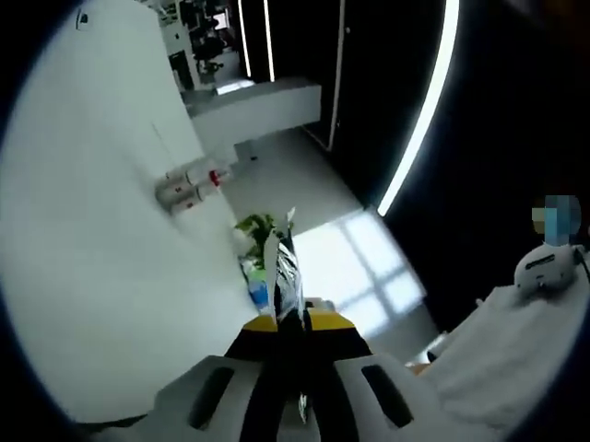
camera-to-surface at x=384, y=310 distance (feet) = 7.5
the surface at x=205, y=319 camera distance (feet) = 1.1
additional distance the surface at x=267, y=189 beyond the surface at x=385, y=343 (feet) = 3.4
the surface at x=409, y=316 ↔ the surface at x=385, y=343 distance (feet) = 1.7
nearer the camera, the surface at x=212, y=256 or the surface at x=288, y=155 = surface at x=212, y=256
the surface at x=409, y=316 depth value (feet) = 7.3
